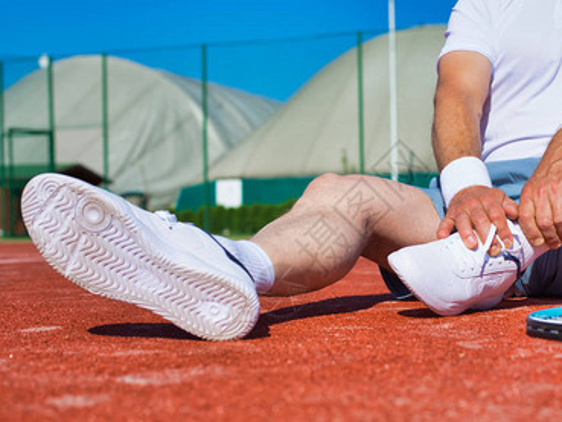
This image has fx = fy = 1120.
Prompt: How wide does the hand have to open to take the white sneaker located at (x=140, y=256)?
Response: 0.12 metres.

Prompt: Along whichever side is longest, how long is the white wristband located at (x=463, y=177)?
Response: 0.07 metres.

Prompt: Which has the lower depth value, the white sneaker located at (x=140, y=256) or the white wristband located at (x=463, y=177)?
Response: The white sneaker.

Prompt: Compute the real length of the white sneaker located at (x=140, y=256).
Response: 0.32 metres.

